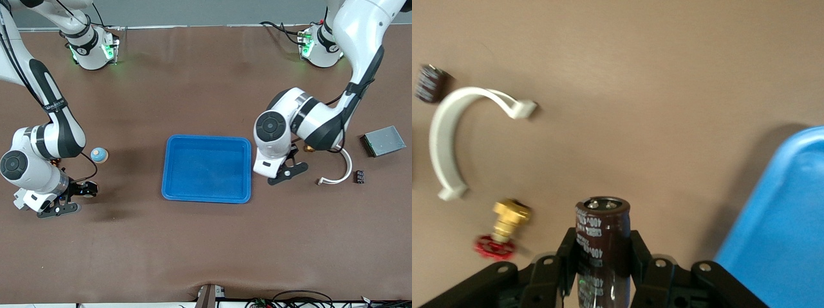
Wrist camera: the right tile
Q: Camera-wise, the dark brown cylindrical capacitor @ (602,246) or point (543,225), which is closer?
(A) the dark brown cylindrical capacitor @ (602,246) (B) point (543,225)
A: (A)
Q: how far away is point (488,190) from the camera in this shot
(A) 8.8 cm (B) 22.3 cm (C) 35.5 cm (D) 14.0 cm
A: (C)
Q: Work out which of point (579,252) and point (523,76) is closer to the camera.
(A) point (523,76) (B) point (579,252)
A: (B)
Q: Taking depth into account, what's the distance between point (806,51) and the dark brown cylindrical capacitor @ (602,246)?
(A) 24.7 cm (B) 12.1 cm (C) 103.5 cm (D) 50.6 cm
A: (A)
Q: For this photo, is point (806,51) or point (554,91) closer to the camera?
(A) point (806,51) (B) point (554,91)
A: (A)
